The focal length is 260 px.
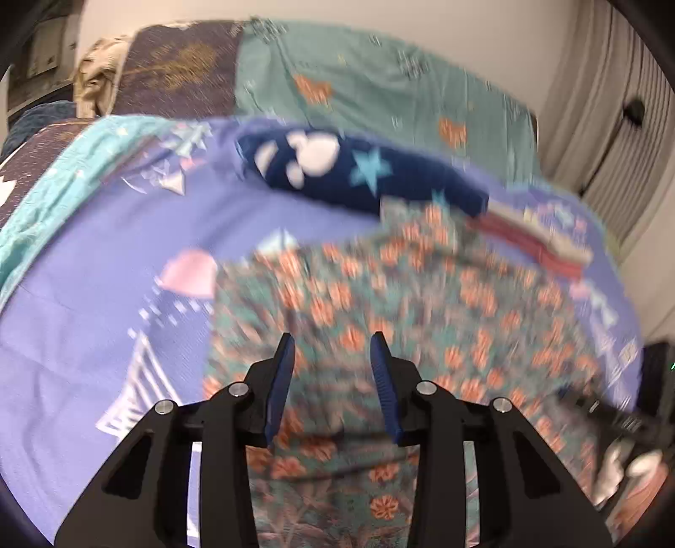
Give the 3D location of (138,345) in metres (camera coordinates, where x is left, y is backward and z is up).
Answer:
(0.136, -0.138, -0.050)

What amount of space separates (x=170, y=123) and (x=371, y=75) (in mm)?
712

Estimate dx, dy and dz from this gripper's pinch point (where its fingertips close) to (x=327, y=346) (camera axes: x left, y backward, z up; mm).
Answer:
(4, -41, -15)

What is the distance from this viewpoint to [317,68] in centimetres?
70.6

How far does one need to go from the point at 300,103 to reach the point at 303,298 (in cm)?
81.4

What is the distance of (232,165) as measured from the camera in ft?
1.267

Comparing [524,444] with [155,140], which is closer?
[524,444]

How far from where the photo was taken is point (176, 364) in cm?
13.6

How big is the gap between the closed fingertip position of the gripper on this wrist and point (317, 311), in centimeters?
5.9

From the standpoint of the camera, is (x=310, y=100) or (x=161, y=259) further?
(x=310, y=100)

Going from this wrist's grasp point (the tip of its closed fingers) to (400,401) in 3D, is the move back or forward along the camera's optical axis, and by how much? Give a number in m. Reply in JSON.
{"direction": "back", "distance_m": 0.058}

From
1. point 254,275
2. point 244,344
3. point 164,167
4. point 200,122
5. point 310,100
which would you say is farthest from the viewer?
point 310,100

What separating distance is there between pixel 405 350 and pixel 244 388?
13.6 centimetres

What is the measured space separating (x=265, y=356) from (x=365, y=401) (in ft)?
0.222

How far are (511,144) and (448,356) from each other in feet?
4.049

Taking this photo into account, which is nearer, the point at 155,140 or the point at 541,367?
the point at 541,367

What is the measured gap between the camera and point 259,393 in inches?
2.94

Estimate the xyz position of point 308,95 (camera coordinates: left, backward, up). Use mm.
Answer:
(85, -737, 609)

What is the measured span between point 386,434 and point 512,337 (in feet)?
0.576

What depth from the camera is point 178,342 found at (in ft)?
0.492

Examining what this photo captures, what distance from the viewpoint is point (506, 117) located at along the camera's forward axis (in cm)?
86.0

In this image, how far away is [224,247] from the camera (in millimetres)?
226

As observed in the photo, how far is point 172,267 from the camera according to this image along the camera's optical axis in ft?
0.631

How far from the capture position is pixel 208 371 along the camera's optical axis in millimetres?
135

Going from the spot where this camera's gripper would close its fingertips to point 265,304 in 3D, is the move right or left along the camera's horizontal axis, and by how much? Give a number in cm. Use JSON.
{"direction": "left", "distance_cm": 4.7}

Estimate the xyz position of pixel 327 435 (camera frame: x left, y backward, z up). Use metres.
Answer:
(0.004, -0.126, -0.092)

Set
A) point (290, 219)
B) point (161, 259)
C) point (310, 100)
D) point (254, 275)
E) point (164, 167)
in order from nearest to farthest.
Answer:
point (254, 275) < point (161, 259) < point (290, 219) < point (164, 167) < point (310, 100)
